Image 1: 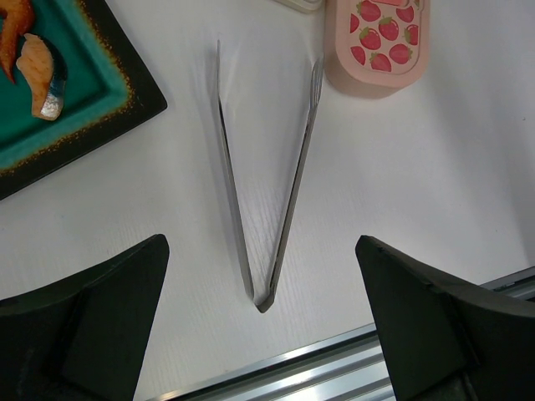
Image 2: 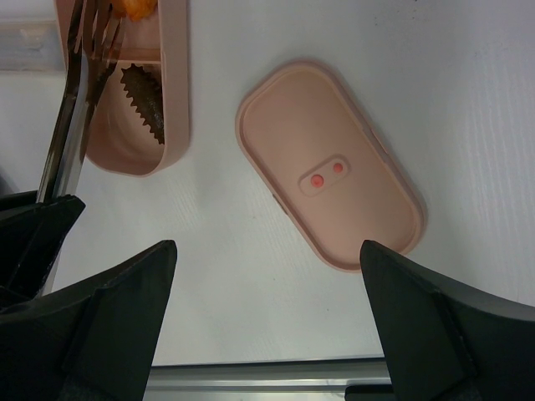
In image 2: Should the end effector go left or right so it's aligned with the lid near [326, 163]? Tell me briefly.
Right for the lid near [326, 163].
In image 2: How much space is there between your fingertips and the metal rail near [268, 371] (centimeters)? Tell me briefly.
Looks like 29.6 cm.
